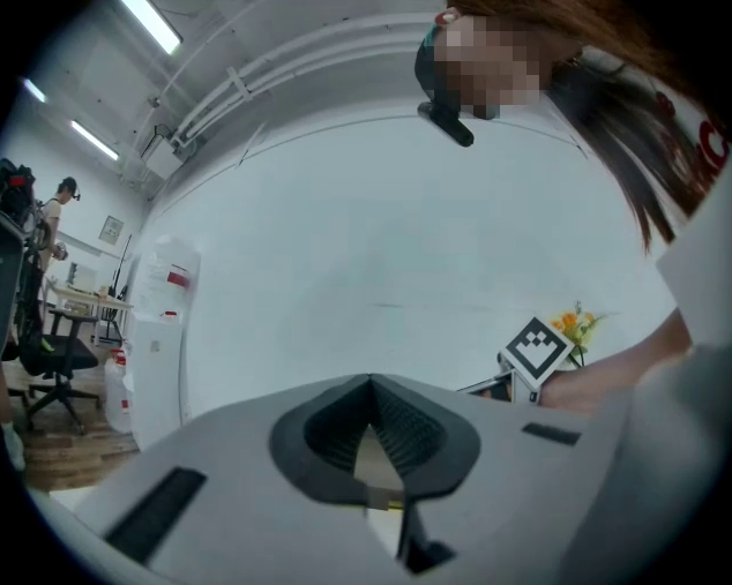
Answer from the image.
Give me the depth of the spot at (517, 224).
Approx. 0.449 metres.

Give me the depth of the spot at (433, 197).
Approx. 0.541 metres.

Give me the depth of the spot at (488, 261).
Approx. 0.453 metres.

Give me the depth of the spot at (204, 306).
Approx. 0.687 metres.

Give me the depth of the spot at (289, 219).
Approx. 0.667 metres.

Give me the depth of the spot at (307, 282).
Approx. 0.576 metres.

